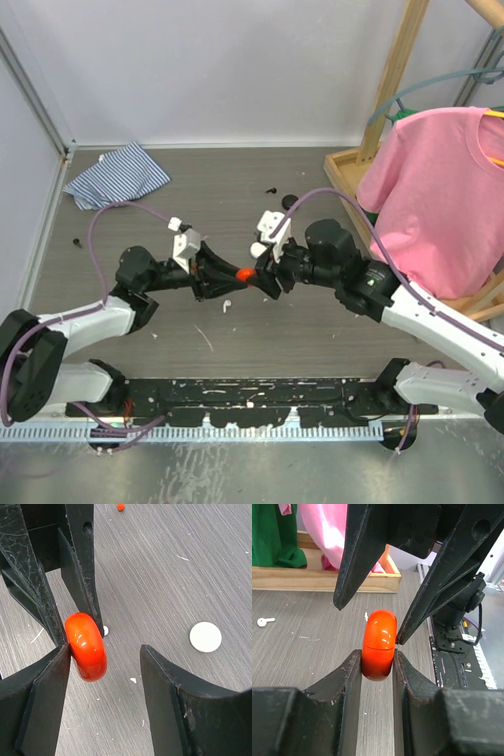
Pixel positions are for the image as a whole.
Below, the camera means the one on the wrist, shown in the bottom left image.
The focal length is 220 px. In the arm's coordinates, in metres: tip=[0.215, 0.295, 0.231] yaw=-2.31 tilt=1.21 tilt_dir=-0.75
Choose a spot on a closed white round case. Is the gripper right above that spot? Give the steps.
Closed white round case: pixel (206, 637)
Spot straight below the gripper: (105, 649)
Error right in the picture ≈ 0.164 m
Error up in the picture ≈ 0.061 m
Picture right, in the arm's axes = (cos(yaw), sin(yaw)) = (cos(-2.31), sin(-2.31)) = (-0.674, -0.739)
Picture up, in the arm's axes = (-sin(yaw), cos(yaw)) = (0.739, -0.674)
Move = error right · picture right + error up · picture up = 0.164 · (-0.674, -0.739) + 0.061 · (0.739, -0.674) = (-0.065, -0.162) m
New position = tip + move = (0.215, 0.295) + (-0.065, -0.162) = (0.150, 0.133) m
Length of the move = √((-0.065)² + (-0.162)²) = 0.175 m
Lined up (within 0.02 m)? 0.175 ≥ 0.02, so no
